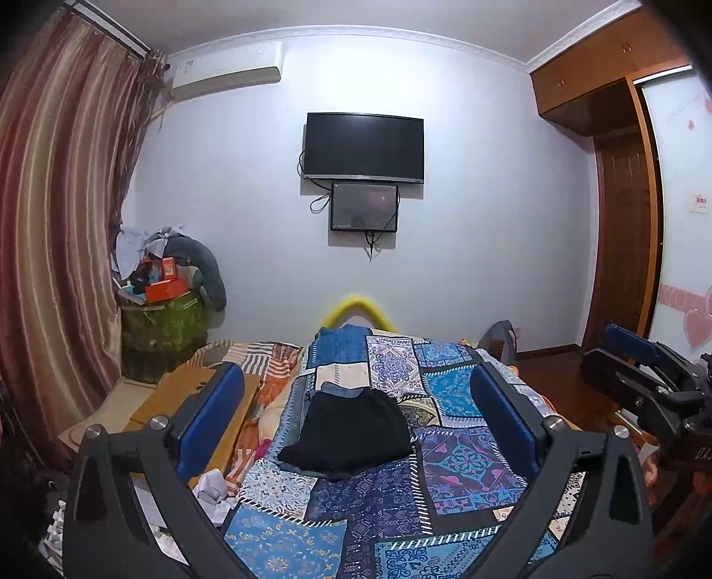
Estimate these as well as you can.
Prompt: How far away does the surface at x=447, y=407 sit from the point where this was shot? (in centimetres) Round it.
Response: The camera is 63 cm from the surface at x=447, y=407.

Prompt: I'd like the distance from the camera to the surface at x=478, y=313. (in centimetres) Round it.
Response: The camera is 186 cm from the surface at x=478, y=313.

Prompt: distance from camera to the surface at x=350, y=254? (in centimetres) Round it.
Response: Its depth is about 171 cm.

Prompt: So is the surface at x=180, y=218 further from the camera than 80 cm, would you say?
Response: Yes

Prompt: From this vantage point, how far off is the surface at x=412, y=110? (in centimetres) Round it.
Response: 153 cm or so.

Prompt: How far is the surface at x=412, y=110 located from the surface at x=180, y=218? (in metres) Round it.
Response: roughly 1.73 m

